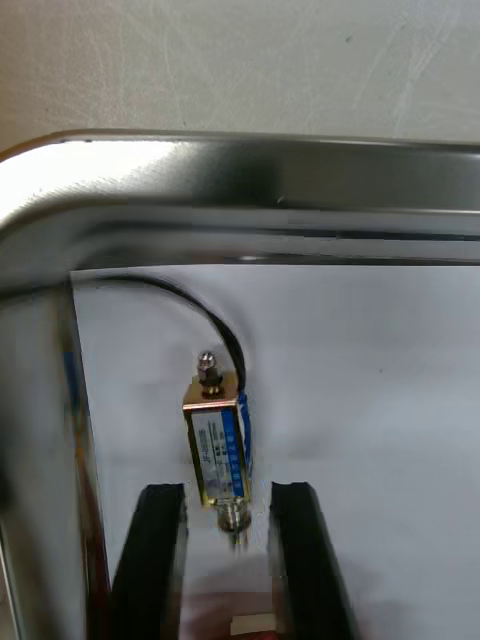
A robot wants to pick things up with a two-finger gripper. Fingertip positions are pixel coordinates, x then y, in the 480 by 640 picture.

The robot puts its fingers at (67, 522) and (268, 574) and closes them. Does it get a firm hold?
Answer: No

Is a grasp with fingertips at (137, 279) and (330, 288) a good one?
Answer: No

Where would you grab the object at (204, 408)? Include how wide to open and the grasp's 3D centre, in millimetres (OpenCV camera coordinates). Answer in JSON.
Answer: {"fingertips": [[151, 452], [283, 447]], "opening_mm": 37, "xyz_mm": [-3, 39, 110]}

